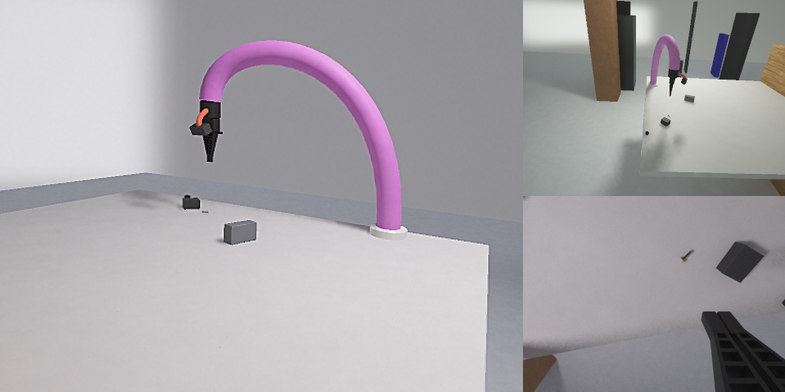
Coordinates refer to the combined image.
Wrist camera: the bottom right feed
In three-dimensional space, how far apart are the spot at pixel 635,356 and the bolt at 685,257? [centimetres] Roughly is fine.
148 cm

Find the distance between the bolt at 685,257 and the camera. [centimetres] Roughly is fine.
22 cm

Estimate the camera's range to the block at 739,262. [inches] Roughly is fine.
8 in

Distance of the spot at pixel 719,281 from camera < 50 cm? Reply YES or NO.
YES

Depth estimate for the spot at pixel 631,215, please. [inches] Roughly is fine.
8 in

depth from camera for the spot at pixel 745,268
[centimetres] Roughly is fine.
20 cm

